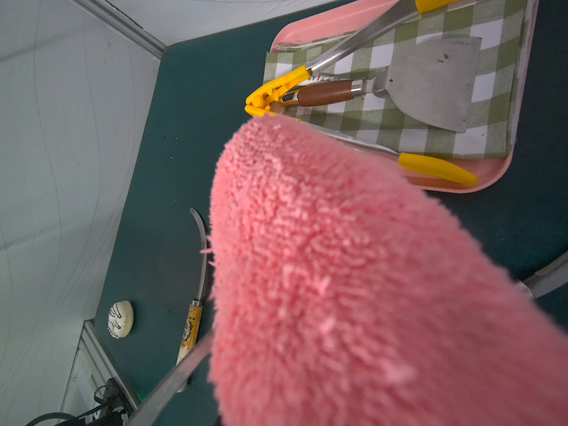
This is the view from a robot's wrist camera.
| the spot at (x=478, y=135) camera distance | 23.1 cm |
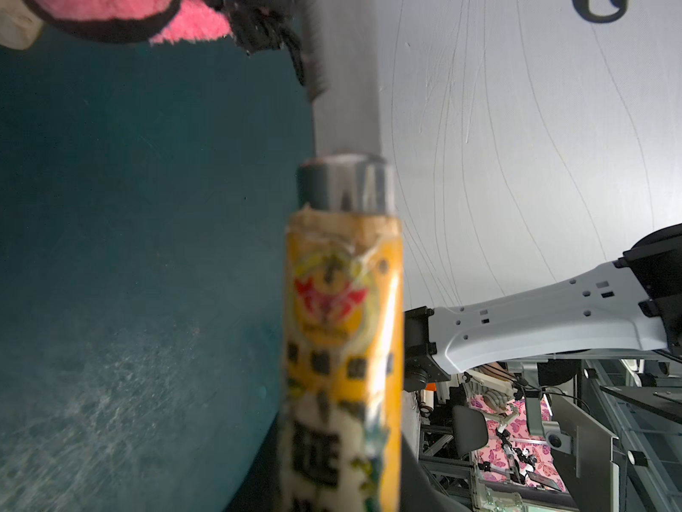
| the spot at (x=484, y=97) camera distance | 49.2 cm |
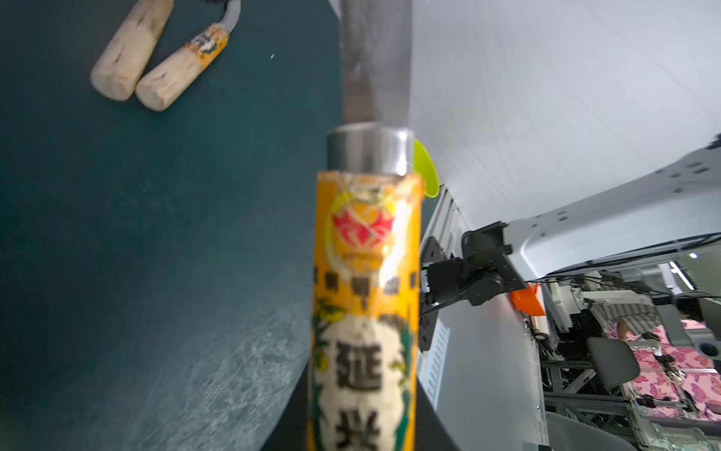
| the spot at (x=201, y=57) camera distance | 23.3 cm |
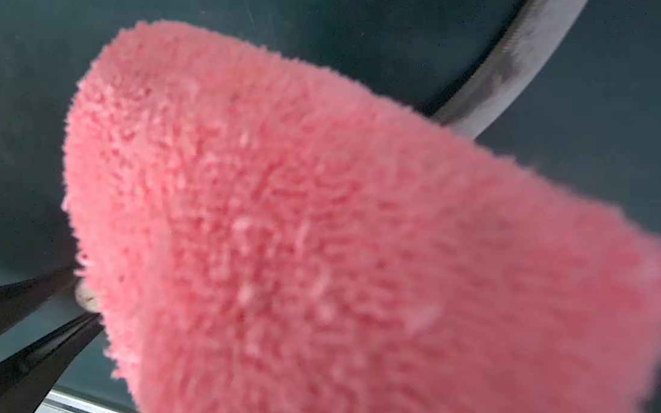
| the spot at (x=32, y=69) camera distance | 16.9 cm |
